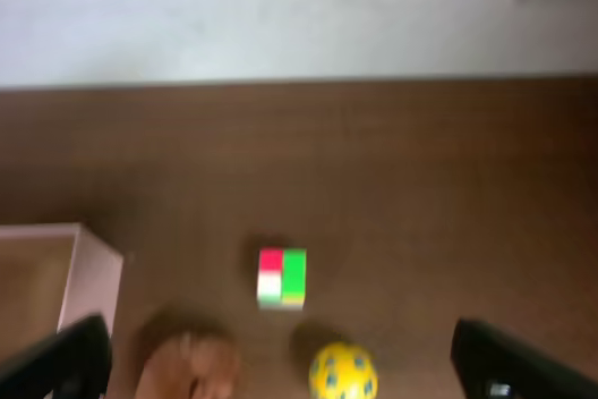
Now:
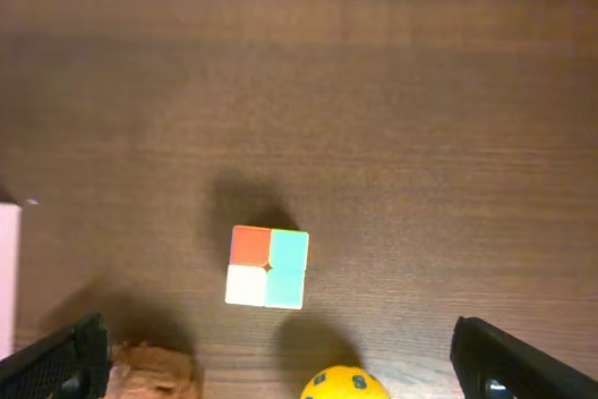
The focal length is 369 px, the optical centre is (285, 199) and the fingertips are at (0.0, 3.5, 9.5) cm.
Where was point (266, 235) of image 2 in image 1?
[280, 253]
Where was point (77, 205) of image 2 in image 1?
[161, 253]
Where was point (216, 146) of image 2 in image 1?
[247, 217]
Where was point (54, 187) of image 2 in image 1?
[148, 244]
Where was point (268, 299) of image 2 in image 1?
[283, 293]
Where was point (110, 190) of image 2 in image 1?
[181, 245]
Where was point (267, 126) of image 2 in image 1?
[279, 204]
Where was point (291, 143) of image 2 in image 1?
[294, 213]
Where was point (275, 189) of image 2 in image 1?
[285, 241]
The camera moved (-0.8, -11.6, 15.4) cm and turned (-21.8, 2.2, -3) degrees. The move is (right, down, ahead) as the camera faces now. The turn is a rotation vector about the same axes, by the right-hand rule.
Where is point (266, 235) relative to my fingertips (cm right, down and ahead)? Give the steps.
Same point in image 1: (280, 253)
Lens distortion: small
Without the rotation = (280, 253) rotated by (21.8, -2.2, 3) degrees = (266, 110)
Disparity in y = 110 - 235 = -125 px
Pixels from centre = 110 - 199 = -89 px
Depth = (focal length * move down - pixels from centre * move ahead) / disparity = (369 * (-11.6) - (-89) * 15.4) / (-125) = (-4280.4 - (-1370.6)) / (-125) = -2909.8 / (-125) = 23.3 cm
Right of the camera = (x - centre x) * depth / focal length = (266 - 285) * 23.3 / 369 = -1.2 cm
Down from the camera = (y - centre y) * depth / focal length = (235 - 199) * 23.3 / 369 = 2.3 cm
From the fingertips = (right, down, depth) - fingertips = (-1.2, 2.3, 23.3) - (0.0, 3.5, 9.5) = (-1.2, -1.2, 13.8) cm
Between the fingers? no
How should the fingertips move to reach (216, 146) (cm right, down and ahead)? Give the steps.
Same point in image 1: (247, 217)
Lens distortion: small
Without the rotation = (247, 217) rotated by (21.8, -2.2, 3) degrees = (233, 69)
Disparity in y = 69 - 146 = -77 px
Pixels from centre = 69 - 199 = -130 px
Depth = (focal length * move down - pixels from centre * move ahead) / disparity = (369 * (-11.6) - (-130) * 15.4) / (-77) = (-4280.4 - (-2002)) / (-77) = -2278.4 / (-77) = 29.6 cm
Right of the camera = (x - centre x) * depth / focal length = (216 - 285) * 29.6 / 369 = -5.5 cm
Down from the camera = (y - centre y) * depth / focal length = (146 - 199) * 29.6 / 369 = -4.3 cm
From the fingertips = (right, down, depth) - fingertips = (-5.5, -4.3, 29.6) - (0.0, 3.5, 9.5) = (-5.5, -7.8, 20.1) cm
Between the fingers? no
